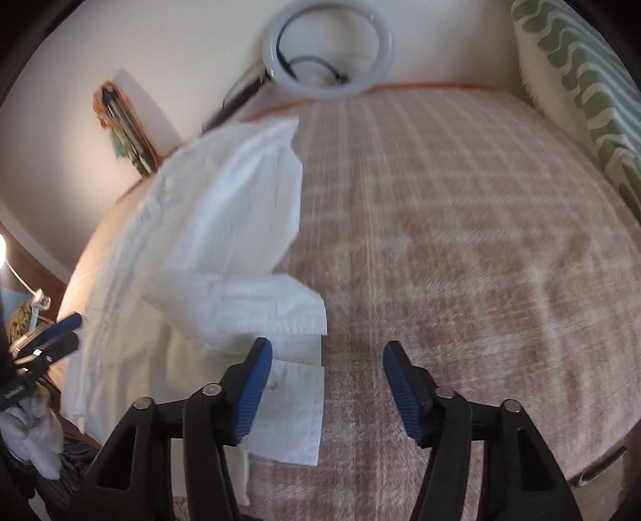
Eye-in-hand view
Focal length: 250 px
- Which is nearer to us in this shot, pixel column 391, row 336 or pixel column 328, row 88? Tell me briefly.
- Going with pixel column 391, row 336.
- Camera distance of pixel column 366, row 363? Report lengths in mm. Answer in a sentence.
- I'd say 124 mm.
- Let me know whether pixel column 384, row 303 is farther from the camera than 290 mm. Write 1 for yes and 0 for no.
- 0
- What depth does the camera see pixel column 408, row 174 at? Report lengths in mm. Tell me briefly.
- Close to 198 mm.
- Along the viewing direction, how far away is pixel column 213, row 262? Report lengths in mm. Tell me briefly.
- 192 mm from the camera.
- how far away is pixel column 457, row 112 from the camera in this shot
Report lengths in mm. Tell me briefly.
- About 253 mm from the camera.
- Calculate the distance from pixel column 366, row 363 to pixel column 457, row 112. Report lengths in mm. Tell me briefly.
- Around 353 mm.
